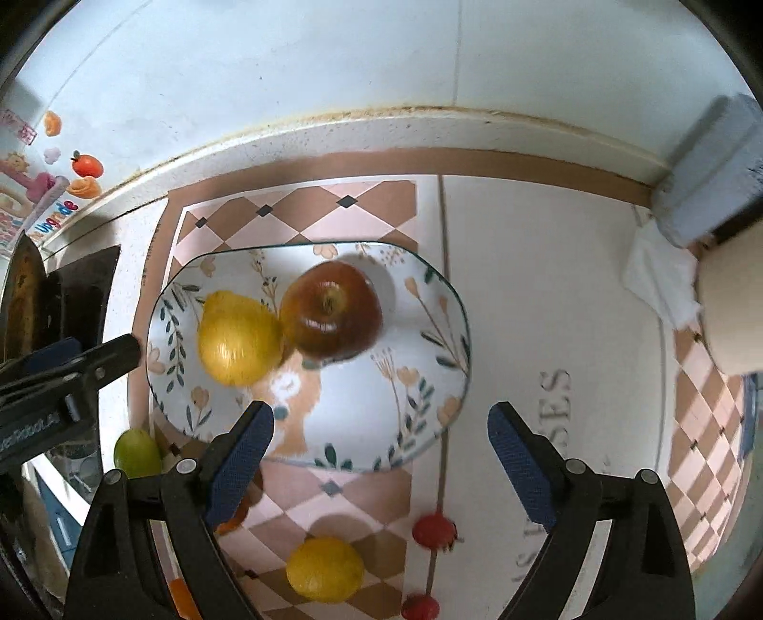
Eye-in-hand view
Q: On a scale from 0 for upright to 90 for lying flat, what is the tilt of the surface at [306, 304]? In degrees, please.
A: Around 83°.
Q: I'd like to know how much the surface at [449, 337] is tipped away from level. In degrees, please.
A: Around 40°.
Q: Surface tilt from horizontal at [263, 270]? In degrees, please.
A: Around 37°.
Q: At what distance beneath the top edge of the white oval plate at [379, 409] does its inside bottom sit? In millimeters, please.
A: Around 21 mm.
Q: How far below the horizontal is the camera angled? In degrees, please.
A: Around 75°.
